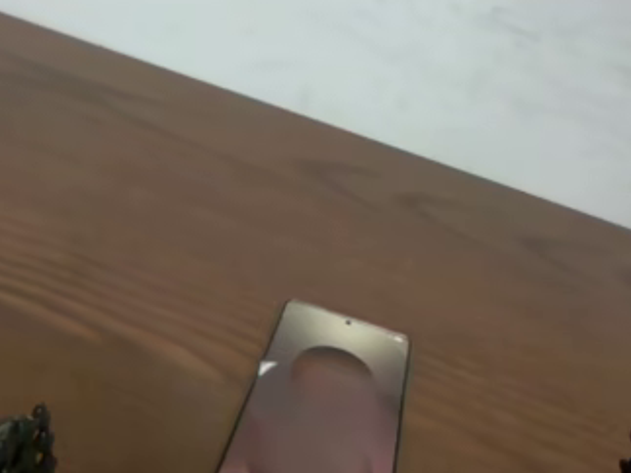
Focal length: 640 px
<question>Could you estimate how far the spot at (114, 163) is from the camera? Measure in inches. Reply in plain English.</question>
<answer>The spot at (114, 163) lies at roughly 17.8 inches from the camera.</answer>
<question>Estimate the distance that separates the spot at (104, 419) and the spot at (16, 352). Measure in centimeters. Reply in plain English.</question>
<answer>As the crow flies, the spot at (104, 419) to the spot at (16, 352) is 5.5 centimeters.</answer>
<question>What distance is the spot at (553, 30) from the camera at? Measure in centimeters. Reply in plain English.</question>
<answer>Seen from the camera, the spot at (553, 30) lies at a depth of 54.1 centimeters.</answer>
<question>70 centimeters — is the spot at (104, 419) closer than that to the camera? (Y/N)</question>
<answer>Y</answer>
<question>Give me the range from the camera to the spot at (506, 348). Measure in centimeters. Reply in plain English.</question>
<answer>In this image, the depth of the spot at (506, 348) is roughly 40.5 centimeters.</answer>
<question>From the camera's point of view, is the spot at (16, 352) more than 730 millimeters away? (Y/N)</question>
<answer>N</answer>
